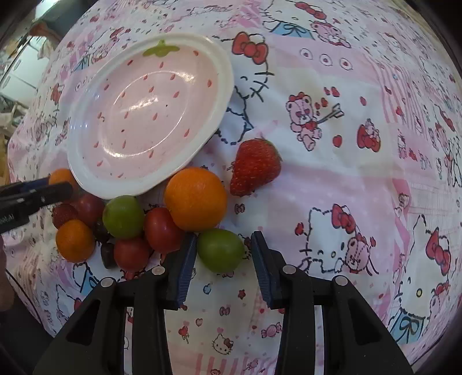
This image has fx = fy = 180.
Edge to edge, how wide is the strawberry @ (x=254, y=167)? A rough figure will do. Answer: For the strawberry @ (x=254, y=167), the width is 3 cm.
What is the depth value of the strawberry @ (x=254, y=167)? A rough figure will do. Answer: The distance from the camera to the strawberry @ (x=254, y=167) is 11 cm.
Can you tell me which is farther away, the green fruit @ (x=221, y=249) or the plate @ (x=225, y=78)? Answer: Of the green fruit @ (x=221, y=249) and the plate @ (x=225, y=78), the camera is farther from the plate.
